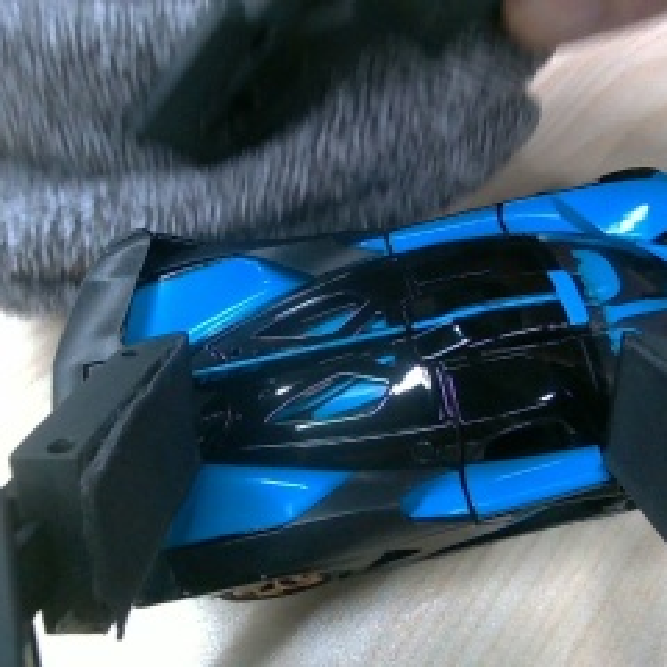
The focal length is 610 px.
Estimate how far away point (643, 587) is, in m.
0.114
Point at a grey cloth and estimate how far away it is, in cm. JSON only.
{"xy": [48, 62], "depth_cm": 11.6}
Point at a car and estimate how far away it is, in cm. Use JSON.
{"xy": [404, 351], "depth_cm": 10.8}
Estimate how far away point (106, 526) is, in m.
0.063
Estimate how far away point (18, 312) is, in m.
0.132
